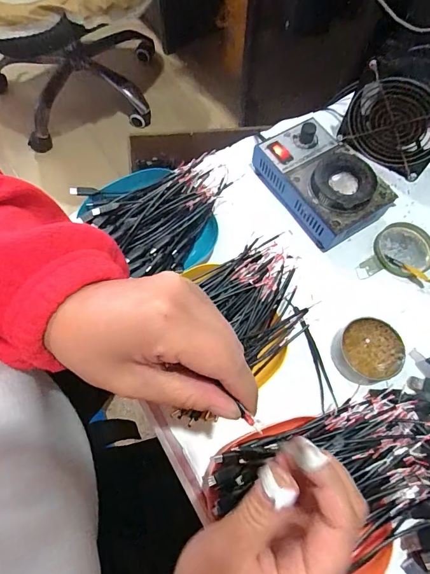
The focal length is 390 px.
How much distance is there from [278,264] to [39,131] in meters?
0.965

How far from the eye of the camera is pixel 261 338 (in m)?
0.371

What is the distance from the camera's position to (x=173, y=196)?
42.5 centimetres

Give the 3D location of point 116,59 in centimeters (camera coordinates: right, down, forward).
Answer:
(-31.5, -72.5, 122.9)

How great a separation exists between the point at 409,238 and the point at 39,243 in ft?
1.325

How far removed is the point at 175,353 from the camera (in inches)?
7.11

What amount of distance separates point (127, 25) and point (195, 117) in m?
0.369

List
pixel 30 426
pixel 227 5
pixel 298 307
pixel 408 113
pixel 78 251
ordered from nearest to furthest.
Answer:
pixel 78 251
pixel 30 426
pixel 298 307
pixel 408 113
pixel 227 5

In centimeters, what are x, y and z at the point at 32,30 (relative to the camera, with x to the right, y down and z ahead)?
(-36.9, -51.6, 77.8)

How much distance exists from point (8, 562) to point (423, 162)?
543 millimetres

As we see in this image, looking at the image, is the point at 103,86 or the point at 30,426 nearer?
the point at 30,426

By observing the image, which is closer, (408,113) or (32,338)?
(32,338)

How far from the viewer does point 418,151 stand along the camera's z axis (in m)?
0.468

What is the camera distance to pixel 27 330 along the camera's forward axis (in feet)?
0.669

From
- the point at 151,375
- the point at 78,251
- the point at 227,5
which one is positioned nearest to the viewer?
the point at 151,375

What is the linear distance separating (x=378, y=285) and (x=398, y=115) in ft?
0.645

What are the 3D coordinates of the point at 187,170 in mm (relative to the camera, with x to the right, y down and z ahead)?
(-31, -132, 437)

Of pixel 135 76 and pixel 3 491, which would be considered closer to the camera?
pixel 3 491

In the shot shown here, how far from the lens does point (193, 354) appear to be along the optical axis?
18.2 centimetres

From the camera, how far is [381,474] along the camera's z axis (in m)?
0.317

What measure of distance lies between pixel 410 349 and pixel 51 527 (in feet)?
1.181

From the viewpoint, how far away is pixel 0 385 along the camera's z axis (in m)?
0.241

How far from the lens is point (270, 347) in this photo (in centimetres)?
37.0
